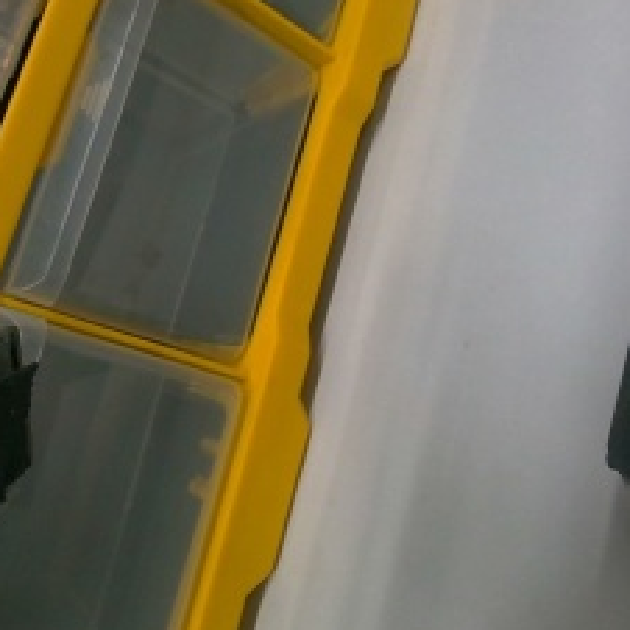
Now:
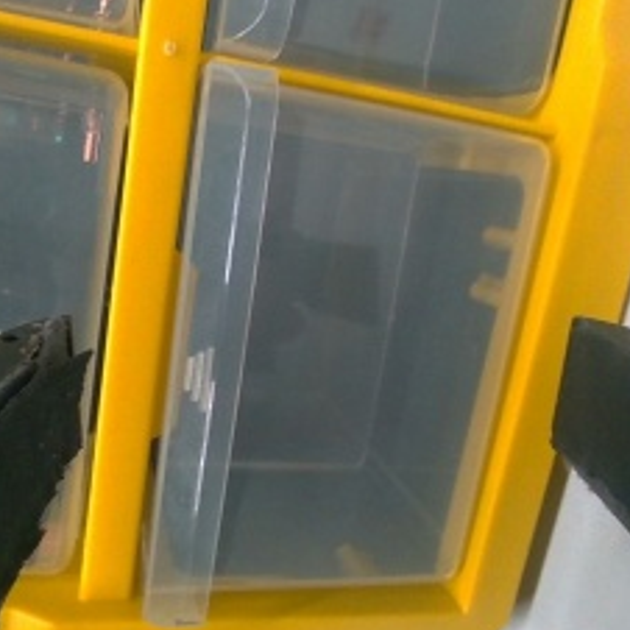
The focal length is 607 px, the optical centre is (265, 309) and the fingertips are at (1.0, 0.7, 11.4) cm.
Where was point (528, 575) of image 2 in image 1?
out of view
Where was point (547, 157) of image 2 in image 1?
[240, 395]
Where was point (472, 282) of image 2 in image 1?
[190, 480]
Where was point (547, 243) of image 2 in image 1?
[237, 456]
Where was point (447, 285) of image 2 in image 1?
[172, 480]
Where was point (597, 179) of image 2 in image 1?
[270, 414]
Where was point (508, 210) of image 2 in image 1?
[216, 426]
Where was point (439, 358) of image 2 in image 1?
[155, 540]
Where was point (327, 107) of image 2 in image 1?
[86, 344]
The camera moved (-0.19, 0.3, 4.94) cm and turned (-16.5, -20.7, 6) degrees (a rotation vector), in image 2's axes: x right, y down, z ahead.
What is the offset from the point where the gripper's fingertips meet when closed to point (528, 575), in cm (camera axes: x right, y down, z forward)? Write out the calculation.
Same point in image 1: out of view, so can't triangulate
Depth by eye ≈ 17.0 cm
Right of the camera = (x - centre x) · depth / focal length = (528 - 265) · 17.0 / 607 = 7.4 cm
Down from the camera = (y - centre y) · depth / focal length = (575 - 309) · 17.0 / 607 = 7.4 cm
From the fingertips = (right, down, depth) - fingertips = (7.4, 7.4, 17.0) - (1.0, 0.7, 11.4) = (6.4, 6.7, 5.6) cm
Between the fingers? no
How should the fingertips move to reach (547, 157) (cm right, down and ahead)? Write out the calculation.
Same point in image 1: (240, 395)
Lens distortion: small
Without the rotation = (240, 395) rotated by (16.5, 20.7, -6) degrees = (468, 207)
Disparity in x = 468 - 547 = -79 px
Pixels from centre = 468 - 265 = 203 px
Depth = (focal length · move right - pixels from centre · move ahead) / disparity = (607 · (-0.19) - 203 · 4.94) / (-79) = (-115.33 - 1002.82) / (-79) = -1118.15 / (-79) = 14.2 cm
Right of the camera = (x - centre x) · depth / focal length = (547 - 265) · 14.2 / 607 = 6.6 cm
Down from the camera = (y - centre y) · depth / focal length = (157 - 309) · 14.2 / 607 = -3.6 cm
From the fingertips = (right, down, depth) - fingertips = (6.6, -3.6, 14.2) - (1.0, 0.7, 11.4) = (5.6, -4.3, 2.8) cm
Between the fingers? no
